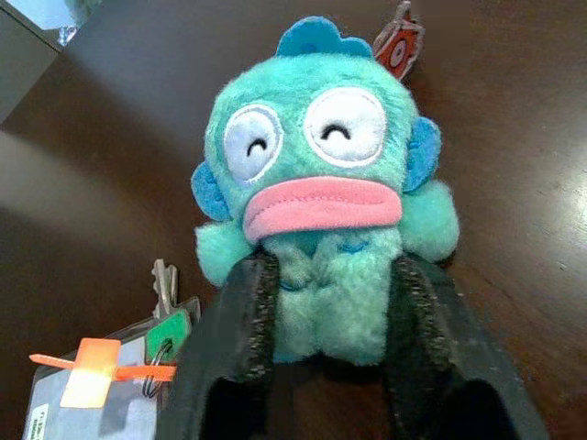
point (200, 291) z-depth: 15.1 centimeters
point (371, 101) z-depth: 9.5 centimeters
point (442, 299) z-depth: 7.7 centimeters
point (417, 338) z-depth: 7.3 centimeters
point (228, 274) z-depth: 9.2 centimeters
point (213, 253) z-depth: 11.1 centimeters
